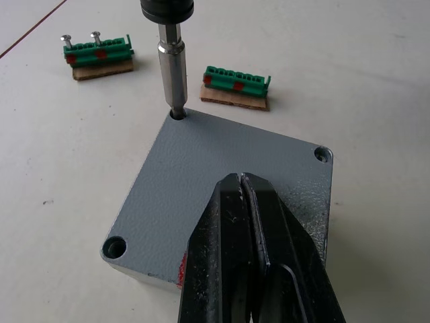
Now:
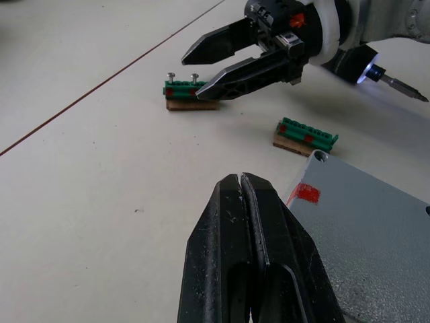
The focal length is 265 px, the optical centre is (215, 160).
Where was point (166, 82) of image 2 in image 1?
[65, 47]
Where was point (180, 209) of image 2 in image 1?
[95, 192]
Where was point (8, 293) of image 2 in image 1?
out of view
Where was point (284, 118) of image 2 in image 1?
[208, 67]
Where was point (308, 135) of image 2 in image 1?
[238, 82]
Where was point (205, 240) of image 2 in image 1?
on the gripper
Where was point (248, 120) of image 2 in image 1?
hidden
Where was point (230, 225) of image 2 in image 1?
on the gripper
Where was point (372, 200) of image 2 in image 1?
[285, 150]
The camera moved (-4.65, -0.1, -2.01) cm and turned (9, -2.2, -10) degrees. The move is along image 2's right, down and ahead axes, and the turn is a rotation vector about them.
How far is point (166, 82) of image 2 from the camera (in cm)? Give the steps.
Match in image 1: (65, 47)
Lens distortion: small
With the camera's turn undone = (65, 47) rotated by (-9, 2.2, 10) degrees = (103, 74)
Parallax in x = 103 - 166 = -63 px
Pixels from centre = 103 - 215 = -112 px
Depth = (focal length × move right - pixels from centre × move ahead) / parallax = (265 × (-4.65) - (-112) × (-2.01)) / (-63) = (-1232.25 - 225.12) / (-63) = -1457.37 / (-63) = 23.1 cm
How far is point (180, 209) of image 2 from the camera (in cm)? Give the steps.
Match in image 1: (95, 192)
Lens distortion: small
With the camera's turn undone = (95, 192) rotated by (-9, 2.2, 10) degrees = (97, 213)
Parallax in x = 97 - 180 = -83 px
Pixels from centre = 97 - 215 = -118 px
Depth = (focal length × move right - pixels from centre × move ahead) / parallax = (265 × (-4.65) - (-118) × (-2.01)) / (-83) = (-1232.25 - 237.18) / (-83) = -1469.43 / (-83) = 17.7 cm
